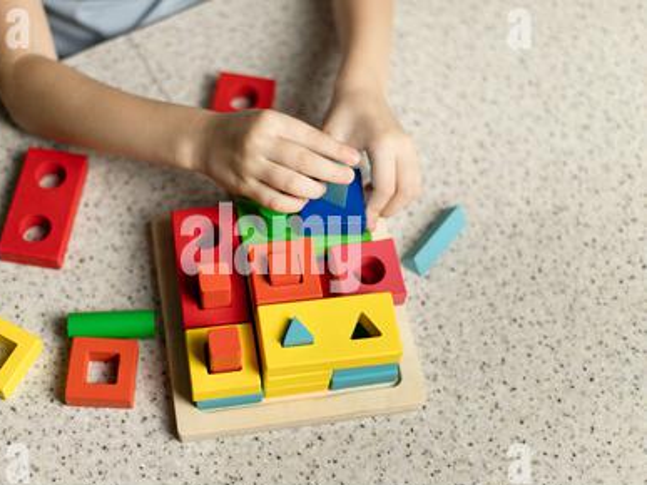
Jaw opening for the red wooden block at (203, 250) in meters? Answer in a sentence.
=> I'd say 0.034 m.
Is the wooden puzzle tray more than 0.1 m in width? Return a boolean.
=> True
open gripper how much for the blue wooden block at (435, 239) in meters? Tell me briefly.
=> The blue wooden block at (435, 239): about 0.017 m.
